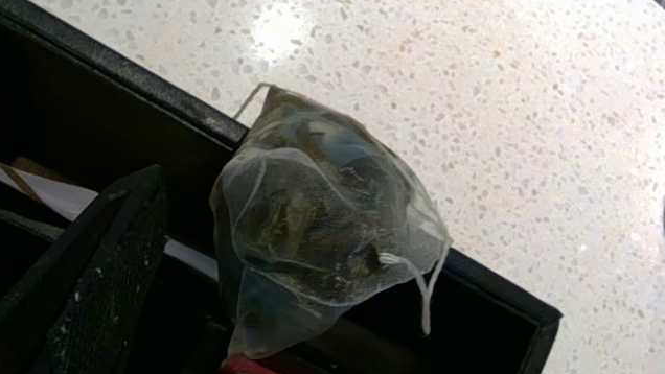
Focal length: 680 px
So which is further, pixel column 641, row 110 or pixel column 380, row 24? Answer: pixel column 641, row 110
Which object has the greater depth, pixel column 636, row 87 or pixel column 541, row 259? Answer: pixel column 636, row 87
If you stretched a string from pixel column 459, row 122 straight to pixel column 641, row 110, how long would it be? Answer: 116 millimetres
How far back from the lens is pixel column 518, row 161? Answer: 308 millimetres
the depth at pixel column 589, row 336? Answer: 299 millimetres
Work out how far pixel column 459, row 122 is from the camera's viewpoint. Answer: 300 millimetres
